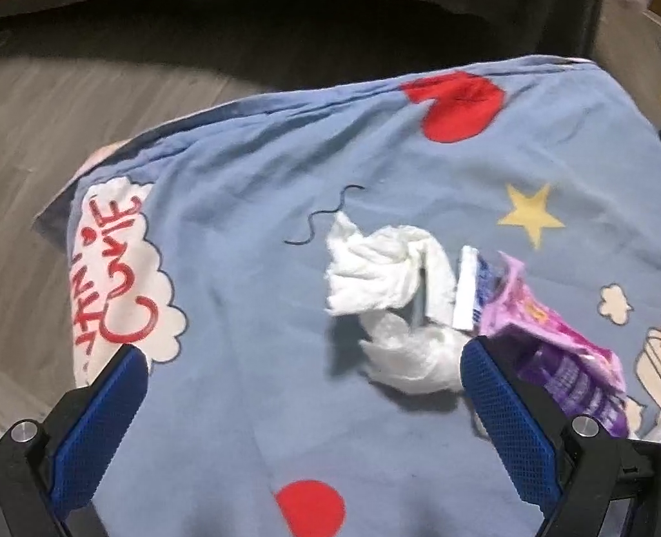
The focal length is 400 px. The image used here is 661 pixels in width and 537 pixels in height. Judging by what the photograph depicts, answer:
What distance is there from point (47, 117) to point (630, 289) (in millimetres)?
900

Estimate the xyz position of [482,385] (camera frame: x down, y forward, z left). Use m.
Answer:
(0.032, 0.101, -0.042)

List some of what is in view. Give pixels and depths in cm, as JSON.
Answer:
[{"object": "quilt", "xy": [242, 326], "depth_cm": 21.5}, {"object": "tissue", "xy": [384, 274], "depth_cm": 19.6}, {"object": "thin dark squiggle", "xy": [313, 231], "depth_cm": 24.1}, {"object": "purple wrapper", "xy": [548, 352], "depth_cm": 18.8}]

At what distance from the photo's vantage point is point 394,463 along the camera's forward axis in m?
0.192

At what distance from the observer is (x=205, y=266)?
0.226 meters

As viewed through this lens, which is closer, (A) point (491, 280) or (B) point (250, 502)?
(B) point (250, 502)

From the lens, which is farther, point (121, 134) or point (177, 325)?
point (121, 134)

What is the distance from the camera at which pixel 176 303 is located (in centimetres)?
21.5

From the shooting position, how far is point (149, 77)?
2.014 ft

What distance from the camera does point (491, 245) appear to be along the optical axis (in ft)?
0.795

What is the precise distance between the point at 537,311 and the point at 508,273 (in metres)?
0.034

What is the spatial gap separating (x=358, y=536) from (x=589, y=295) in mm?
207

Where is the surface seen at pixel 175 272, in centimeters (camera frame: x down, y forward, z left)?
(0.3, 22.1, 9.1)

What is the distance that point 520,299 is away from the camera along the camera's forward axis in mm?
219

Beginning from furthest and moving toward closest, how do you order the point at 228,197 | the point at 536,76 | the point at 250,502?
the point at 536,76, the point at 228,197, the point at 250,502

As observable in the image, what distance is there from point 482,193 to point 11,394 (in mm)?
615

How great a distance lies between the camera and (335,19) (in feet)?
2.196

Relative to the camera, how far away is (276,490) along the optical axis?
0.594 ft
